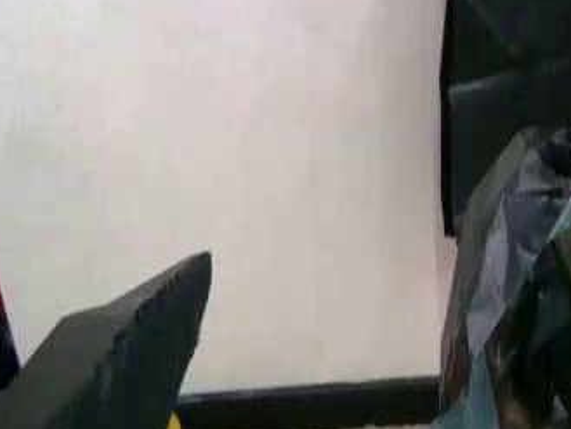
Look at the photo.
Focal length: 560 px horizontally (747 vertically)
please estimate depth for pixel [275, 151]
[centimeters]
around 57.4 centimeters
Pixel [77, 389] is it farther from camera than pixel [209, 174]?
no
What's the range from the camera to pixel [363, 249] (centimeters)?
around 59.7 centimeters
